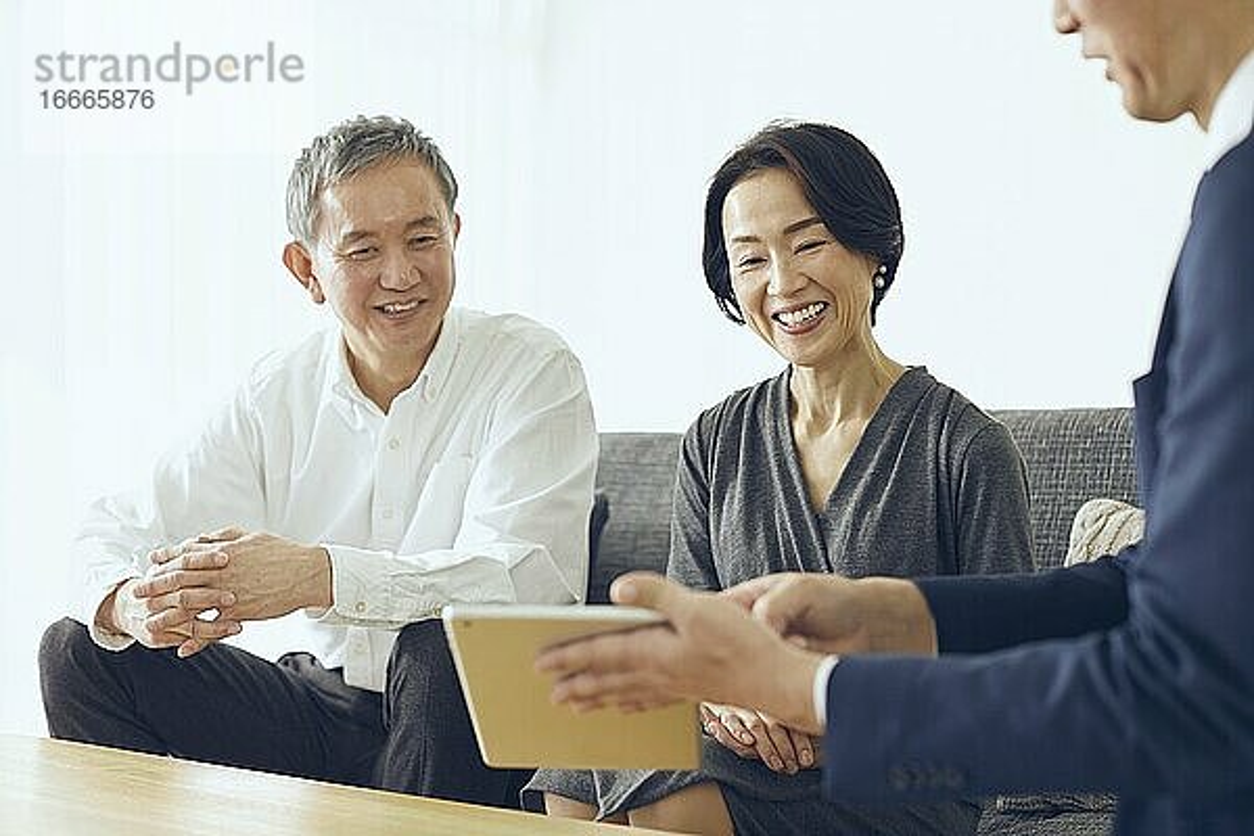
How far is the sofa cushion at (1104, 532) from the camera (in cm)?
268.6
